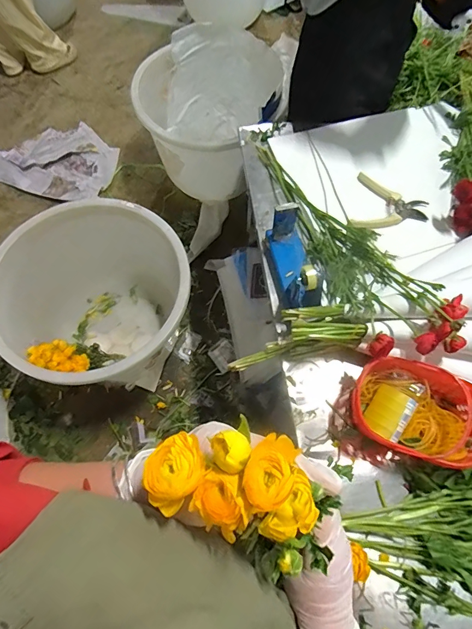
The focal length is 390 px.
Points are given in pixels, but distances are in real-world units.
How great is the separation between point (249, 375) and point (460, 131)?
0.81m

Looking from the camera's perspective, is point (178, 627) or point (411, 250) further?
point (411, 250)

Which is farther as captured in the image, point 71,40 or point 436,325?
point 71,40

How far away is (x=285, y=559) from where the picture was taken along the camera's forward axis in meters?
0.24

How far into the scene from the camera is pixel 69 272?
4.633 feet

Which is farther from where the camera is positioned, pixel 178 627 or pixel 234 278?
pixel 234 278

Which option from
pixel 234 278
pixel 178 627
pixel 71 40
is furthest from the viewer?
pixel 71 40

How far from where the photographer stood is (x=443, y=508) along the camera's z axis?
0.60 meters

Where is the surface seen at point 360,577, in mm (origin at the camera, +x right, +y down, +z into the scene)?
(174, 368, 544)

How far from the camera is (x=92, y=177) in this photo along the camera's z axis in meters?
1.85

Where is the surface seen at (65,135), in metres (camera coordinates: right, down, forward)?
(-0.855, -0.899, 1.957)

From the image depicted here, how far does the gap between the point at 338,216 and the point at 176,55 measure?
123.4cm

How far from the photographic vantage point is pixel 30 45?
202.0 cm

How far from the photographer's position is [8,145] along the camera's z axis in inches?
80.12

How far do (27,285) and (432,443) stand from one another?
49.83 inches

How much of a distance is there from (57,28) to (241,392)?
2334 millimetres

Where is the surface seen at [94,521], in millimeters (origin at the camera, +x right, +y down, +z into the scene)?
(-83, 120, 227)

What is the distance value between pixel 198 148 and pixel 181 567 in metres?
1.50

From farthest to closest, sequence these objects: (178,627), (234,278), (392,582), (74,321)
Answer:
(74,321)
(234,278)
(392,582)
(178,627)

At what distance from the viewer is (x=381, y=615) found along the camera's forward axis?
21.77 inches

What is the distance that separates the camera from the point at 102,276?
1.50m

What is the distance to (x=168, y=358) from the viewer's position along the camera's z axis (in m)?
1.49

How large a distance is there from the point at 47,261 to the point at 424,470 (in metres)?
1.25
